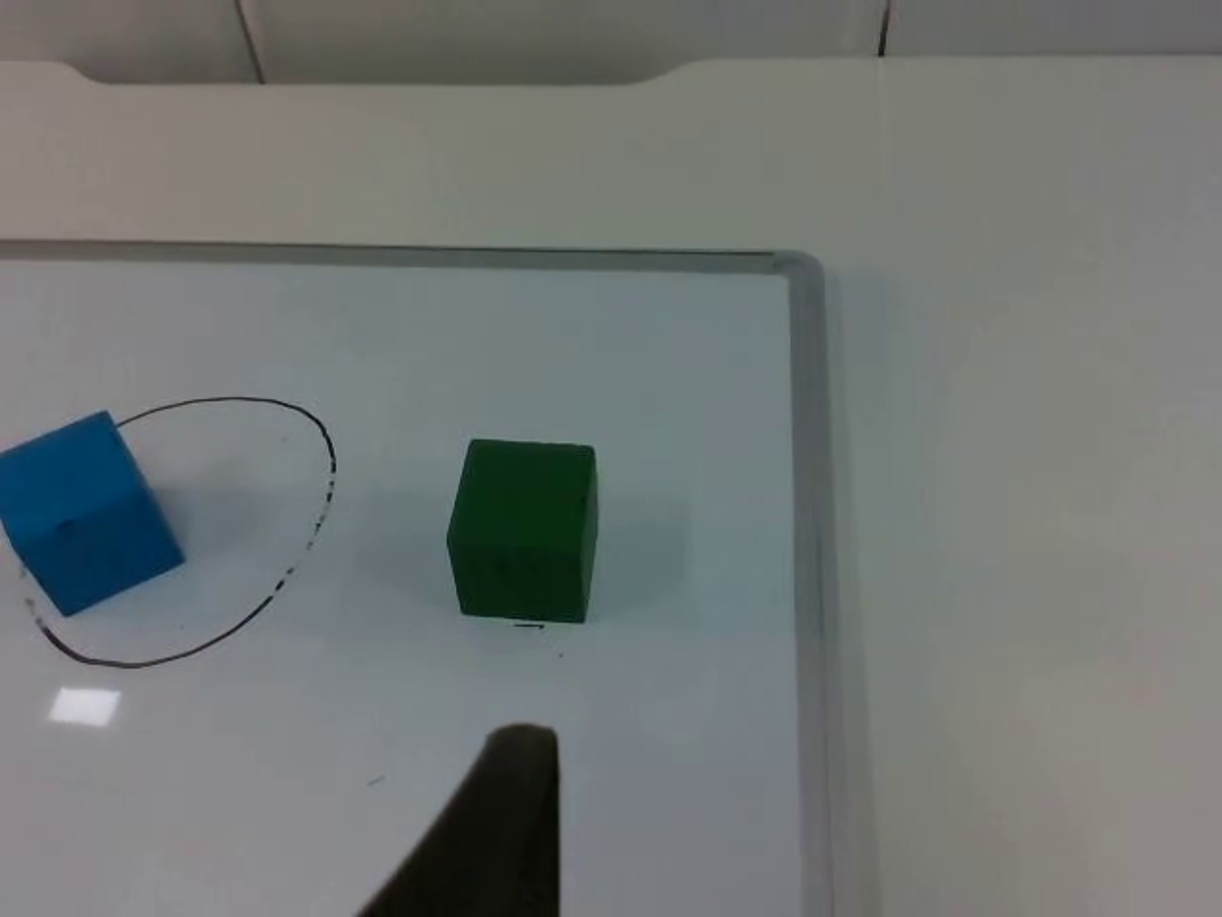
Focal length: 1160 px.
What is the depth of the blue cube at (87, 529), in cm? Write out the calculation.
Real span ≈ 6.7 cm
Opposite edges: (41, 435), (119, 592)
Span in the image = √((119 − 41)² + (592 − 435)²) = 175 px
Distance from the camera = focal length × real span / span in the image = 1160 × 6.7 / 175 = 44.4 cm
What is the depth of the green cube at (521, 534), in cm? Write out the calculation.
Real span ≈ 6.9 cm
Opposite edges: (517, 620), (527, 441)
Span in the image = √((527 − 517)² + (620 − 441)²) = 179 px
Distance from the camera = focal length × real span / span in the image = 1160 × 6.9 / 179 = 44.7 cm
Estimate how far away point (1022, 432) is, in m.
0.502
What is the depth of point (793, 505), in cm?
47.9
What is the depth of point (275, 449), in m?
0.514
